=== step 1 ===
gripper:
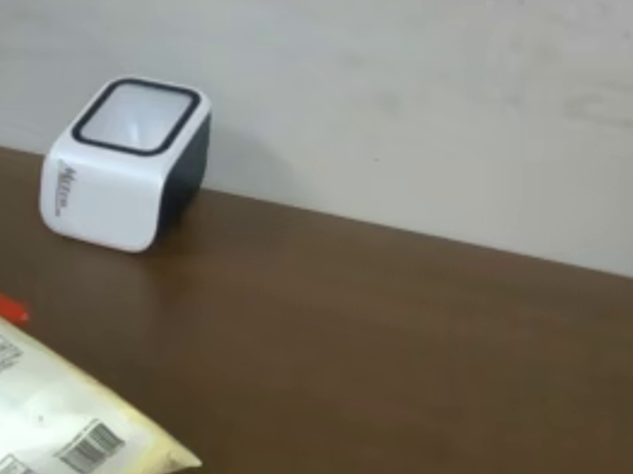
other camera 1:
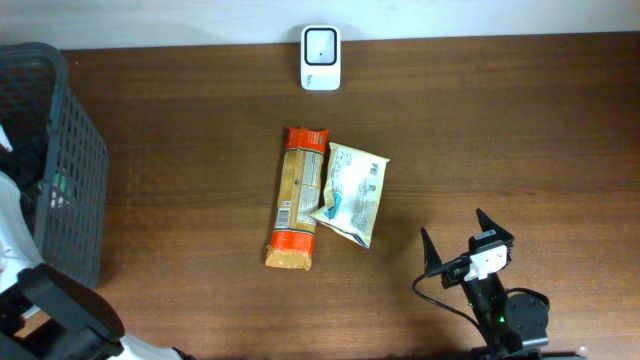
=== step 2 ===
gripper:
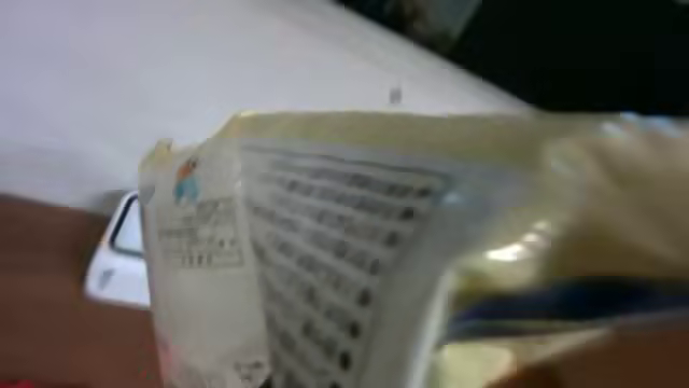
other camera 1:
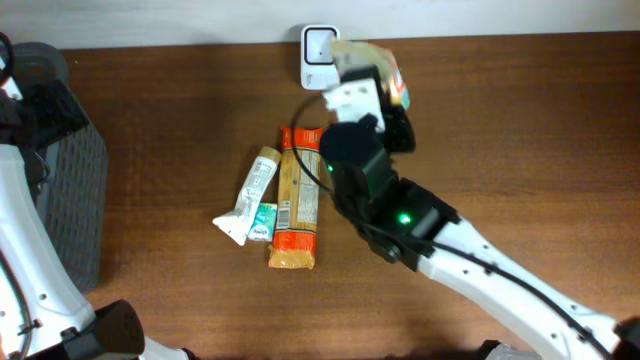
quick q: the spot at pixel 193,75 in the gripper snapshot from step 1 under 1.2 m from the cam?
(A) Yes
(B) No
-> A
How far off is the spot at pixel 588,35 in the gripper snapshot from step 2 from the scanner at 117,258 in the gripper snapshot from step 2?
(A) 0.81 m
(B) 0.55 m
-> A
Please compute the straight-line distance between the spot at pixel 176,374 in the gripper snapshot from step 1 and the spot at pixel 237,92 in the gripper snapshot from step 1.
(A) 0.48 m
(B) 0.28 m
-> B
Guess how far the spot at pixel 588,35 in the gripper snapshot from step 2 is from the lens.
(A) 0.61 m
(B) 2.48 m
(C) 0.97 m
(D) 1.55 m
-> A
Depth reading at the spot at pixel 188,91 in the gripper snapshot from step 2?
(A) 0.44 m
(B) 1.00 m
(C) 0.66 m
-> A
